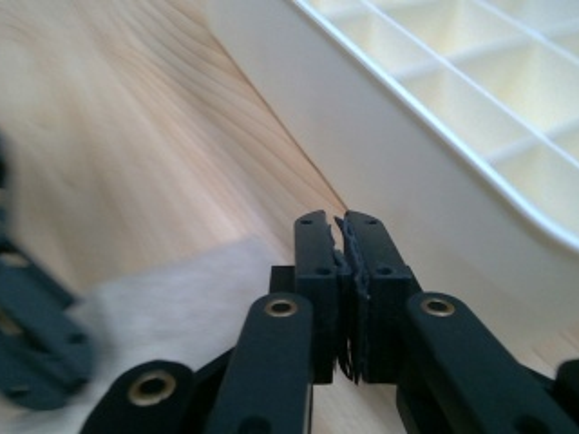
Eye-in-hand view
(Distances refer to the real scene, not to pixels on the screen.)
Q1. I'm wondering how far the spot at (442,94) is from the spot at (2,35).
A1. about 29cm

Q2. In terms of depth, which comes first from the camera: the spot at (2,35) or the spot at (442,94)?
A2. the spot at (442,94)

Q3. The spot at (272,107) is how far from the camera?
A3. about 22cm

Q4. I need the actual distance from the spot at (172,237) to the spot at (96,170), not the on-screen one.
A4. about 6cm

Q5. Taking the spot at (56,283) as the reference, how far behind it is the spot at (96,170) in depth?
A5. about 9cm

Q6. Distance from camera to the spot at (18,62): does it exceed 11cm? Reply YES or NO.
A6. YES

